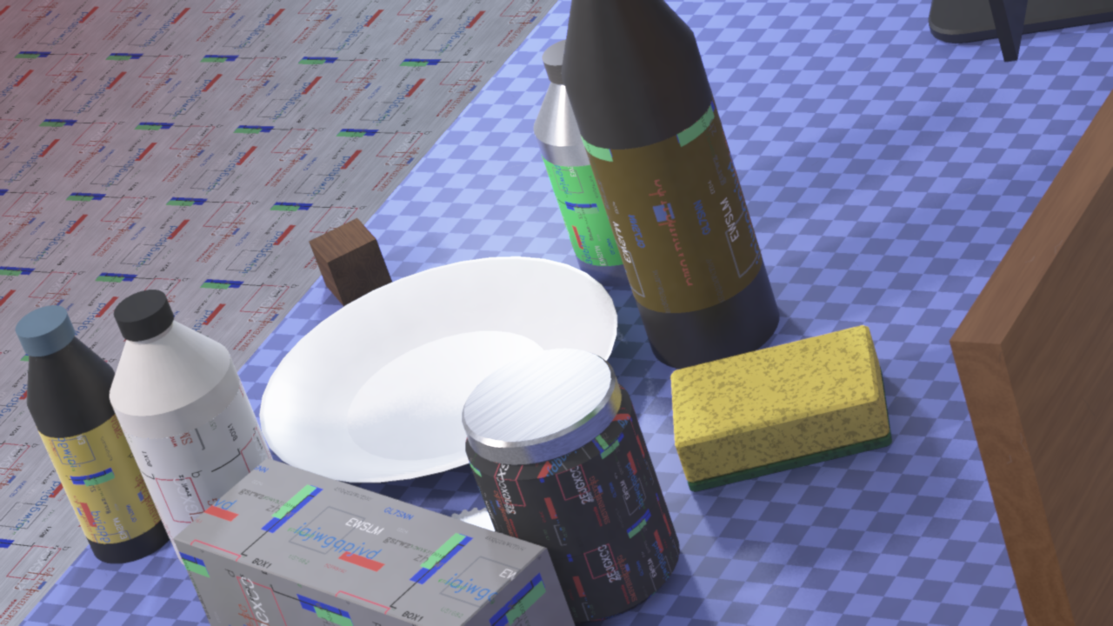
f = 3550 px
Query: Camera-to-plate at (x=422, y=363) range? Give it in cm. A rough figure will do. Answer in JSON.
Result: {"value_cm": 208}
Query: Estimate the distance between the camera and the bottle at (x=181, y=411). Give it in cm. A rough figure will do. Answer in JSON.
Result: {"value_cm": 191}
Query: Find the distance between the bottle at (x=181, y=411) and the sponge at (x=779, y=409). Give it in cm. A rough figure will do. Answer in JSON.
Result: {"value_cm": 32}
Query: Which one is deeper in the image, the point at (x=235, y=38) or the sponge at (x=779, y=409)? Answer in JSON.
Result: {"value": "point at (x=235, y=38)"}
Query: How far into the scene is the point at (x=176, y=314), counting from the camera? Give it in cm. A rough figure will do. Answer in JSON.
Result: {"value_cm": 395}
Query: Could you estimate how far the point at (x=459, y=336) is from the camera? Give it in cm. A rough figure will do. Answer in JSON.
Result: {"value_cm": 209}
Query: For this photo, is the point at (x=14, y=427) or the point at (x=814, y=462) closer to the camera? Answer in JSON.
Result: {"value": "point at (x=814, y=462)"}
